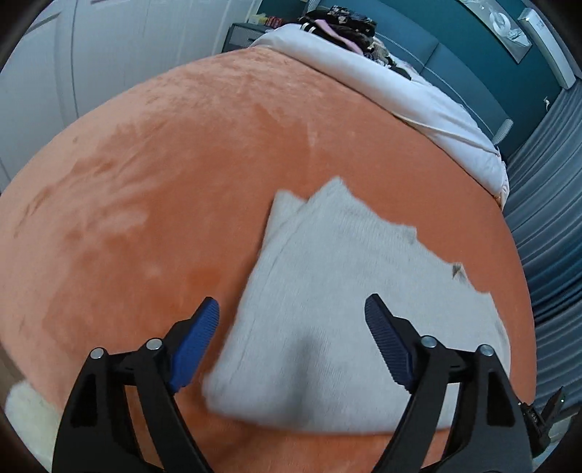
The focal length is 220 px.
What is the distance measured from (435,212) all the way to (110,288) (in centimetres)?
61.2

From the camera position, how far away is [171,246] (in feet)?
0.649

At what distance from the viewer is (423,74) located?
113.0 cm

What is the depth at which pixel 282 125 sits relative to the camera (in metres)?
0.371

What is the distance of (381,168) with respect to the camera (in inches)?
17.20

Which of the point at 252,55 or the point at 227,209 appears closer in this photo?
the point at 227,209

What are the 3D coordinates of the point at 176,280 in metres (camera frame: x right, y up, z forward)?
(-0.105, -0.038, 0.184)

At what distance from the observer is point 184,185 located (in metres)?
0.236

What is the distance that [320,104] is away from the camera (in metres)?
0.496

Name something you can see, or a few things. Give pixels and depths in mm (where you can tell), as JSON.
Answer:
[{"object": "teal wall", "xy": [475, 51]}, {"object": "white duvet", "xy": [400, 98], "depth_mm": 691}, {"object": "orange plush bedspread", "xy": [152, 174], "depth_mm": 225}, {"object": "pale grey knitted garment", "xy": [338, 291]}]

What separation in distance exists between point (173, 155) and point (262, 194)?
13.0cm

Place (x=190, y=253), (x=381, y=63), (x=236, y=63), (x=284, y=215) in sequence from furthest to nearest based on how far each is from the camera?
(x=381, y=63) → (x=236, y=63) → (x=284, y=215) → (x=190, y=253)

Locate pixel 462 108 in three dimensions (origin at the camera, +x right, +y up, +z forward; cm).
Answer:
(108.3, 81.7, 92.2)

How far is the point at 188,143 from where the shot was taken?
0.266m

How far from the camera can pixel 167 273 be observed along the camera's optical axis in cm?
18.4

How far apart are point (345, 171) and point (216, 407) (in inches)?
14.65

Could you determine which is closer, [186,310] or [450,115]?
[186,310]

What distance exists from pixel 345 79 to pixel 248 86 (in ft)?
1.569
